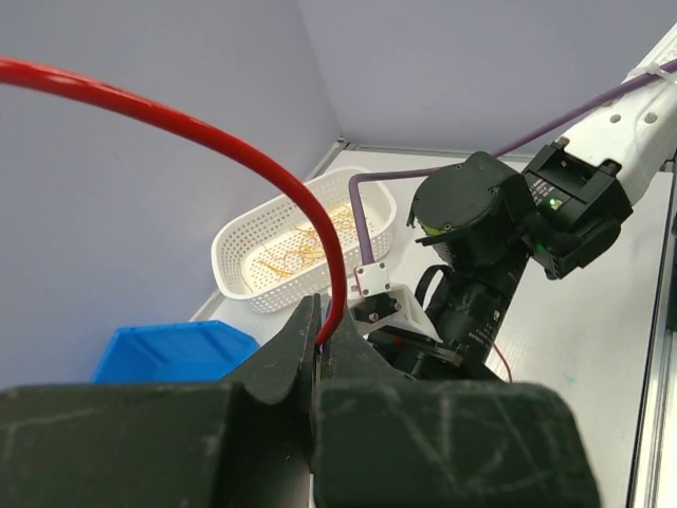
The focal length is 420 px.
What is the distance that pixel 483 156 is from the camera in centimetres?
29.0

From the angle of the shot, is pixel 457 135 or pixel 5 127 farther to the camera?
pixel 457 135

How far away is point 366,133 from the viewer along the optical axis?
109.1 cm

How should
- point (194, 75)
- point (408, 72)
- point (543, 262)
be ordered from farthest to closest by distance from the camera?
point (408, 72) > point (194, 75) > point (543, 262)

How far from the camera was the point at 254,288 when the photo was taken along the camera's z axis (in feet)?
2.712

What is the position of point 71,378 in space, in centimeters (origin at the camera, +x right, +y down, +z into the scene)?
(-43.7, 19.1, 66.2)

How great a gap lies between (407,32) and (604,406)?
0.749m

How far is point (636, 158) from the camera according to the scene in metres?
0.301

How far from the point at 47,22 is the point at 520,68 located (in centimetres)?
76.8

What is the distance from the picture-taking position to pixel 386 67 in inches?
36.16

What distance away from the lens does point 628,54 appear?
0.681 metres

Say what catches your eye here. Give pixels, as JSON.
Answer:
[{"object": "red cable", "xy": [306, 201]}]

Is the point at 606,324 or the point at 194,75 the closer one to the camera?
the point at 606,324

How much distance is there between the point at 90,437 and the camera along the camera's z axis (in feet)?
0.101

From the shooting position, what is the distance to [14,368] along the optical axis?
591 millimetres

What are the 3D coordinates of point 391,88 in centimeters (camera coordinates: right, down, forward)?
(11.6, -39.7, 95.4)

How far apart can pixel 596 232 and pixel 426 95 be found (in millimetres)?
707

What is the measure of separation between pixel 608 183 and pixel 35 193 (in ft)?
2.223
